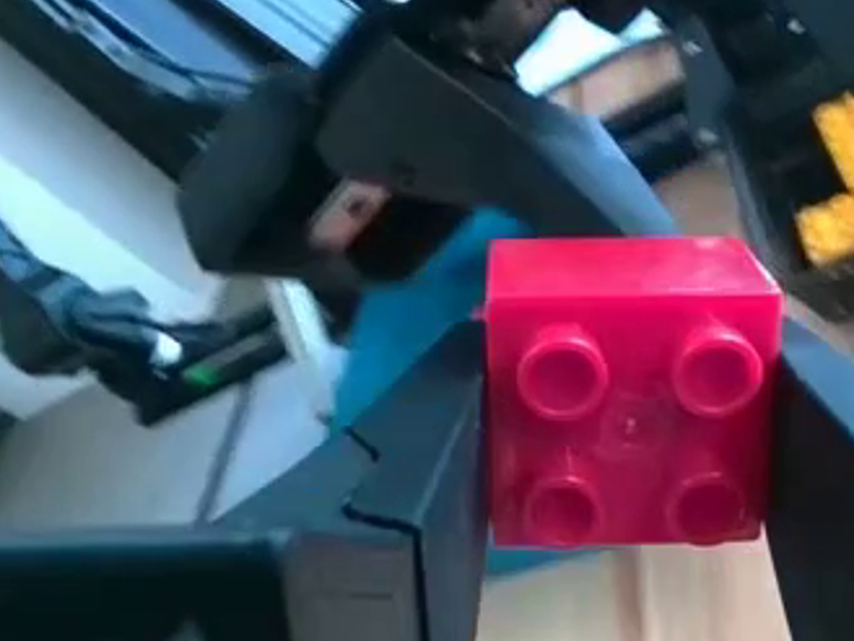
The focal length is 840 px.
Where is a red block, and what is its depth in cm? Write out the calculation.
Position in the image: (629, 393)
Edge pixels: (630, 240), (635, 544)
Size in pixels = √((635 - 630)² + (544 - 240)²) = 304 px
Actual size ≈ 3.5 cm
Depth = focal length · actual size / size in pixels = 840 · 3.5 / 304 = 9.7 cm
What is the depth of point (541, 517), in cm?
9.3
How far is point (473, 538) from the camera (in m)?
0.086
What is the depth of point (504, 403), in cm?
9.2
